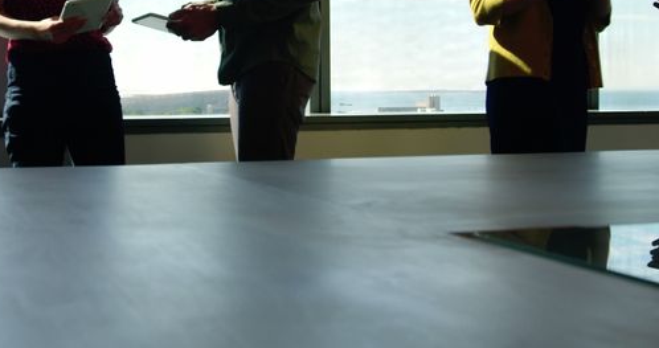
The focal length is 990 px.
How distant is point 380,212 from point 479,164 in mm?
489

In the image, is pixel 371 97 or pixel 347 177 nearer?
pixel 347 177

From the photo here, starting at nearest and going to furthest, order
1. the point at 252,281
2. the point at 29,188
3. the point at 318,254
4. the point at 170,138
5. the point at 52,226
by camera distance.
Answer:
1. the point at 252,281
2. the point at 318,254
3. the point at 52,226
4. the point at 29,188
5. the point at 170,138

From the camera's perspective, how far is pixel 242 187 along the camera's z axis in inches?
34.4

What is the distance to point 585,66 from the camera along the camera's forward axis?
2.32m

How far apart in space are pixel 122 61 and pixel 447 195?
10.8 ft

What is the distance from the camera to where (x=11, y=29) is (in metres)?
2.39

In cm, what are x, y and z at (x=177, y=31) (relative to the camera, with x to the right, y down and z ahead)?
(-37, -35, 240)

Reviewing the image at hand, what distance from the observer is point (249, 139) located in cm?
225

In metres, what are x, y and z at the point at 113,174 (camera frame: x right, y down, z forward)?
(-0.23, 0.00, 1.04)

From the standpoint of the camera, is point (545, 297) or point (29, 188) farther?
point (29, 188)

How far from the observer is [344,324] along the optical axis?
317 mm

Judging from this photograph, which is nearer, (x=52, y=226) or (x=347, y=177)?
(x=52, y=226)

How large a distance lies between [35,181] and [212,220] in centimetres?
38

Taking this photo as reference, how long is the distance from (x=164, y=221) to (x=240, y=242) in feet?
0.36

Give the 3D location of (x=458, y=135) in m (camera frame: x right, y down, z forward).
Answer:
(0.55, -0.17, 4.26)

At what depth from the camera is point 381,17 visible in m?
4.28

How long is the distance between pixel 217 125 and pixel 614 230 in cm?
338

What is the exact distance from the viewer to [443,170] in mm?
1076

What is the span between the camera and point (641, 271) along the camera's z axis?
420 millimetres

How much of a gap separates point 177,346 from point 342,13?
4.01m

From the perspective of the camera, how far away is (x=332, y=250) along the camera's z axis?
0.49 m

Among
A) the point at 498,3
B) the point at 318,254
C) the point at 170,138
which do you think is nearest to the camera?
the point at 318,254
